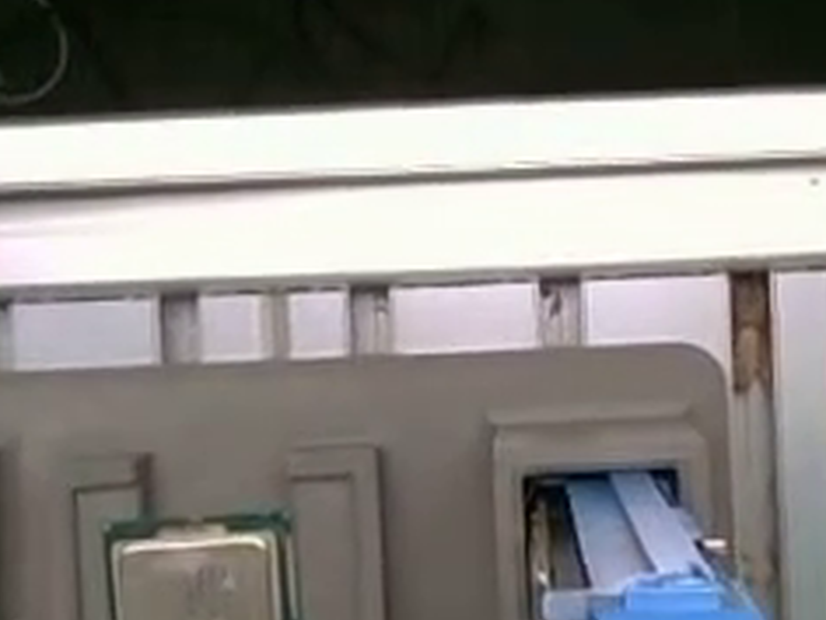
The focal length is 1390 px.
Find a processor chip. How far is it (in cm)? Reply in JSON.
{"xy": [201, 597], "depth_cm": 26.8}
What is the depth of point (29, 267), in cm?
28.9
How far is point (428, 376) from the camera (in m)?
0.28
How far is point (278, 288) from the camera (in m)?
0.29
